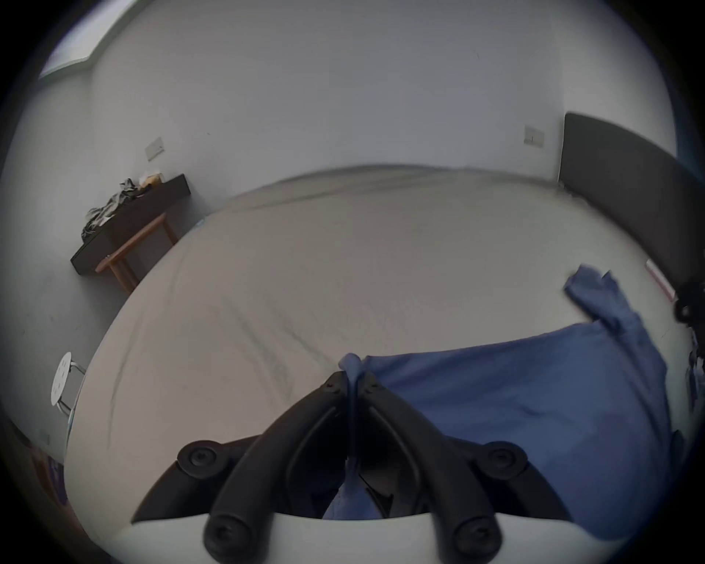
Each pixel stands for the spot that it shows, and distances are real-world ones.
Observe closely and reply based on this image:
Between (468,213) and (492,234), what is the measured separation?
11.4cm

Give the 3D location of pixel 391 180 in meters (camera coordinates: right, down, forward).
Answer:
(0.146, -0.385, 0.713)

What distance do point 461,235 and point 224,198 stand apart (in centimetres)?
117.6

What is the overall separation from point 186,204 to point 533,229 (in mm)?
1638

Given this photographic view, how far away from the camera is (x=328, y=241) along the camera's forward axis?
430mm

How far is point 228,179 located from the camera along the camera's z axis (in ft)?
2.969

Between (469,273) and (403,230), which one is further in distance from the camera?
(403,230)

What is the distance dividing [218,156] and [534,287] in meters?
1.329

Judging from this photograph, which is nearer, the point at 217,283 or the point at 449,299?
the point at 449,299

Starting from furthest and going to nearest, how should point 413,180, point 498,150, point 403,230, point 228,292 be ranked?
point 498,150, point 413,180, point 403,230, point 228,292

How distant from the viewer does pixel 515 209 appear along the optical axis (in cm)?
49.0

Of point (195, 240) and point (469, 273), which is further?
point (195, 240)

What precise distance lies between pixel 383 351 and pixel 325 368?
69 mm

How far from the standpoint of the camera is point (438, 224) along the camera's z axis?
1.430ft

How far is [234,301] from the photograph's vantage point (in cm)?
32.4

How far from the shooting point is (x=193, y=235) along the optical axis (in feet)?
2.062

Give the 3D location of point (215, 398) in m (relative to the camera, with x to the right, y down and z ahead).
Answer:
(-0.171, 0.143, 0.197)

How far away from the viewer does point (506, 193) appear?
1.947 ft

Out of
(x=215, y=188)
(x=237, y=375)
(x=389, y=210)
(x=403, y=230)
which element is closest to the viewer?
(x=237, y=375)

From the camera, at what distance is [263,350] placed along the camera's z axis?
0.249 m

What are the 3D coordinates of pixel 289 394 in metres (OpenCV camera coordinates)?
(-0.070, 0.123, 0.203)

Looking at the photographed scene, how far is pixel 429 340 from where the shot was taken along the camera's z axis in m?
0.234

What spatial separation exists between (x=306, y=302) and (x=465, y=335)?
0.226 m
